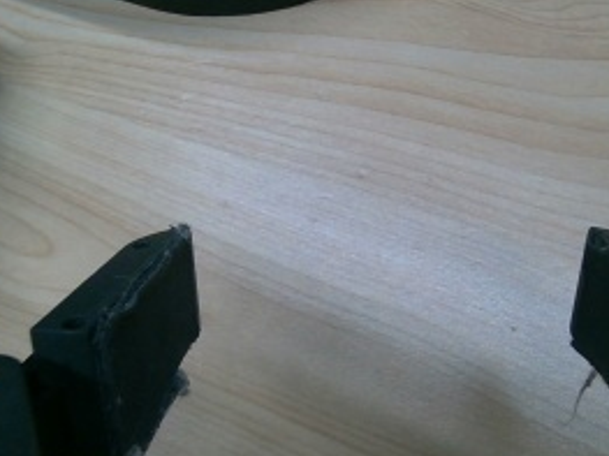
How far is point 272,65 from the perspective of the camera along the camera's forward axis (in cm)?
17.1

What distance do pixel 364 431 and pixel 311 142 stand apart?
8.5cm

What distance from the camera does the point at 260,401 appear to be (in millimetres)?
122

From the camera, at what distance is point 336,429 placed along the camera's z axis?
0.12 meters

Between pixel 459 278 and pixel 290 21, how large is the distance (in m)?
0.11

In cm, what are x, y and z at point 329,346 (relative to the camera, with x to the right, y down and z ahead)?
(0.7, 3.0, 12.7)

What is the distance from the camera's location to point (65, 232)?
0.15 meters

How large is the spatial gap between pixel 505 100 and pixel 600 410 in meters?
0.10

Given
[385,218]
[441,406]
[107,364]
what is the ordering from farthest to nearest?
1. [385,218]
2. [441,406]
3. [107,364]

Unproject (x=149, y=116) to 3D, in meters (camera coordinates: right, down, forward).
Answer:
(-0.049, -0.035, 0.165)

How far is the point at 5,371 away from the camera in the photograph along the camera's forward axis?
0.211 ft

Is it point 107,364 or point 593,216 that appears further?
point 593,216

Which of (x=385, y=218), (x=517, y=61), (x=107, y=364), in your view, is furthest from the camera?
(x=517, y=61)

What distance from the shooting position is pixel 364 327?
129mm

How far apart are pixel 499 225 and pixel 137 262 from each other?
99 mm

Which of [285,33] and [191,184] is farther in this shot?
[285,33]

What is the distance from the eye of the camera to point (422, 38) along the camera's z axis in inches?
6.74

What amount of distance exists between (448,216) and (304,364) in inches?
2.26

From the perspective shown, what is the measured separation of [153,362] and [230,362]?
5.1cm

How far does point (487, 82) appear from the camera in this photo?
16.1cm

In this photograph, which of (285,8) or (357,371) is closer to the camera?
(357,371)

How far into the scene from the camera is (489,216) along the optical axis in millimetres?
140

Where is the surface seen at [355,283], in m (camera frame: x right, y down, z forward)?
(0.014, 0.015, 0.134)
